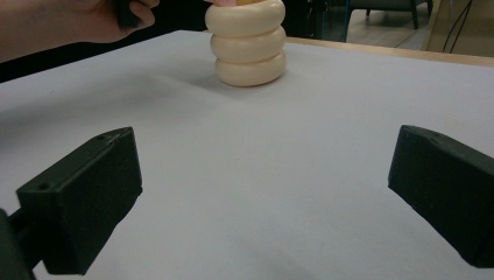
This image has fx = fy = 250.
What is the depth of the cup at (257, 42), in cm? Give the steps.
Real size ≈ 9.5 cm
Endpoints: (211, 45), (284, 41)
Apparent size = √((284 - 211)² + (45 - 41)²) = 73 px
Depth = focal length · real size / apparent size = 250 · 9.5 / 73 = 32.5 cm
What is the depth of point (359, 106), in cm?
27.0
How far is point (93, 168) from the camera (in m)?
0.07
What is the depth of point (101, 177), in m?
0.07
